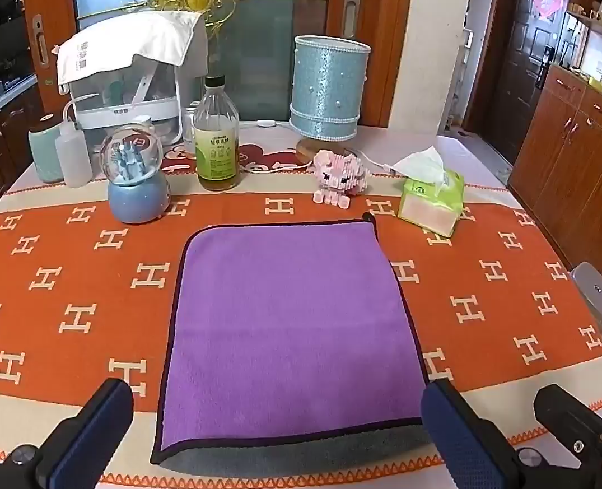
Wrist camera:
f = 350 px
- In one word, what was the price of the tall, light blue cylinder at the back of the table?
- Unknown; I can't tell its price from a photo.
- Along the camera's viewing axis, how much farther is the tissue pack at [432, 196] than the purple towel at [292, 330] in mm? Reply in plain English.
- Relative to the purple towel at [292, 330], the tissue pack at [432, 196] is further back by 139mm.
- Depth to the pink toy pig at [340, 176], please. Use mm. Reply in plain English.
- The camera is separated from the pink toy pig at [340, 176] by 542mm.
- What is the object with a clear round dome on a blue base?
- A snow globe
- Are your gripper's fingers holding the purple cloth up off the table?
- No, the purple cloth is lying flat on the table.
